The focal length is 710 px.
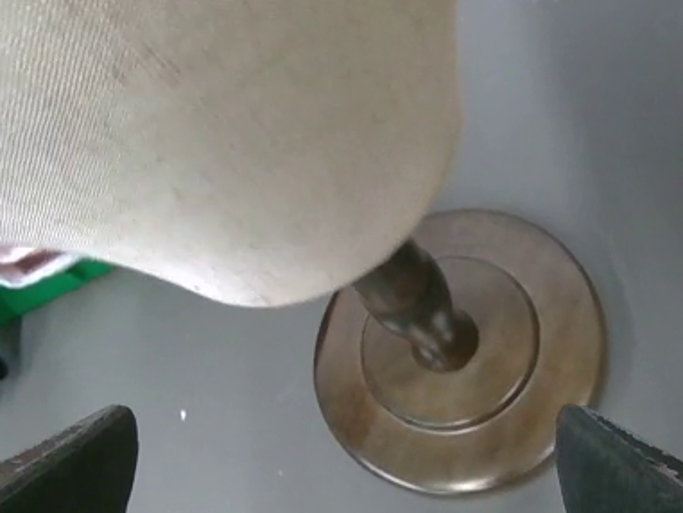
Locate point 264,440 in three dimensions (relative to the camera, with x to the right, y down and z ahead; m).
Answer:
(-0.044, 0.106, 0.397)

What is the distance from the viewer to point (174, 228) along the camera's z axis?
0.136 m

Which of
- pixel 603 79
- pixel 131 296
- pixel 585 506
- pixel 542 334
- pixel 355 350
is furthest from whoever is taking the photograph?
pixel 131 296

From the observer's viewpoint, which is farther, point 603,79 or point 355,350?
point 603,79

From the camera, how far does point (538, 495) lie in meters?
0.328

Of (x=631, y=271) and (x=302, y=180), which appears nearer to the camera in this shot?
(x=302, y=180)

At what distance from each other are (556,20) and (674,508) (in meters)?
0.403

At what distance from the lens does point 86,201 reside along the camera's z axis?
0.394ft

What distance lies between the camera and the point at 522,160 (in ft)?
1.342

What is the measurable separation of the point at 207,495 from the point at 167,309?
0.128 meters

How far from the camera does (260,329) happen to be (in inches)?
16.91

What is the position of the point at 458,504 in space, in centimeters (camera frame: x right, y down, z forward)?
(5.9, 12.5, 34.1)

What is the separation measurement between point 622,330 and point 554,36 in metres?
0.193

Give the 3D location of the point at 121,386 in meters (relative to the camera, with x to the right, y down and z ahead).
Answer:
(-0.142, 0.084, 0.452)

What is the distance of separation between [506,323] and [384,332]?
64 millimetres

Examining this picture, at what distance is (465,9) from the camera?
0.473 metres

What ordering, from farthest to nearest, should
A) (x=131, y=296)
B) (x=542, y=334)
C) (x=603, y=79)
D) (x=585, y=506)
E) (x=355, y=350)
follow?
1. (x=131, y=296)
2. (x=603, y=79)
3. (x=355, y=350)
4. (x=542, y=334)
5. (x=585, y=506)

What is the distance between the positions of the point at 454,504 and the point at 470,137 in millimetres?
216

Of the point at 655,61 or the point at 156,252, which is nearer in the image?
the point at 156,252

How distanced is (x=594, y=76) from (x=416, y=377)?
208 mm

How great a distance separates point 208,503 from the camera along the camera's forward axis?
0.394 metres

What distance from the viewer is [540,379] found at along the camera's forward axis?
0.328m

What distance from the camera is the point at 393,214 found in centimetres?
17.1
